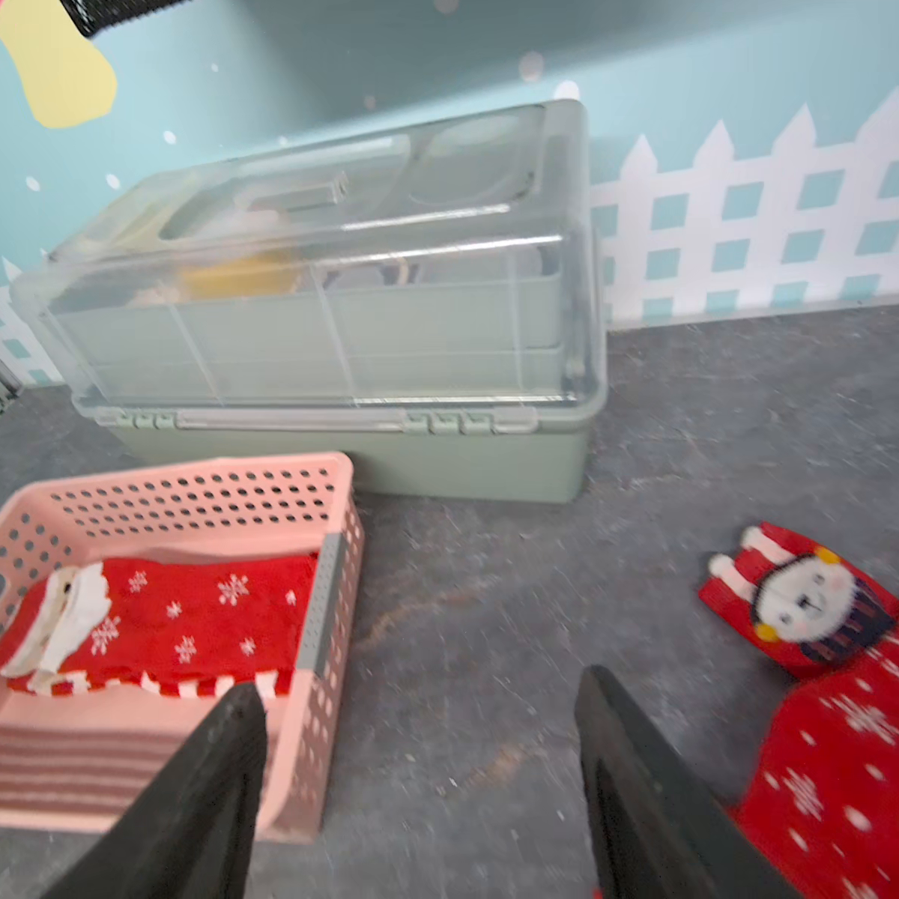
Query: Suppose someone mistakenly exchanged the positions of the snowman-faced sock at [809, 607] and the striped sock at [170, 684]. Would the snowman-faced sock at [809, 607] end up on the left or right of the striped sock at [170, 684] from this camera's view?
Result: left
Query: Suppose the robot picks up the snowman-faced sock at [809, 607], then the striped sock at [170, 684]. Which way does its hand move between the picks, left or right?
Result: left
